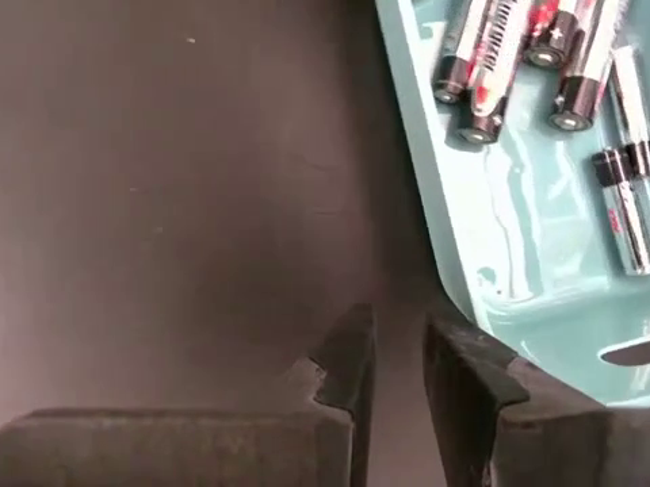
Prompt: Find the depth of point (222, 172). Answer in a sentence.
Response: The depth of point (222, 172) is 151 millimetres.

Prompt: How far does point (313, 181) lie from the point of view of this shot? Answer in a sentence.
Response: In this image, the depth of point (313, 181) is roughly 151 millimetres.

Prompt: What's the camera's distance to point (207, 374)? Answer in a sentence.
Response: In this image, the depth of point (207, 374) is roughly 150 millimetres.

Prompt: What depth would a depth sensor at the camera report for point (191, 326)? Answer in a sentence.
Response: Point (191, 326) lies at roughly 151 millimetres from the camera.

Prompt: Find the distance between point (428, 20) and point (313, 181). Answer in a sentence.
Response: Point (428, 20) and point (313, 181) are 69 millimetres apart.

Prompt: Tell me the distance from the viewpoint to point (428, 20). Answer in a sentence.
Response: From the viewpoint of this photo, point (428, 20) is 151 millimetres away.

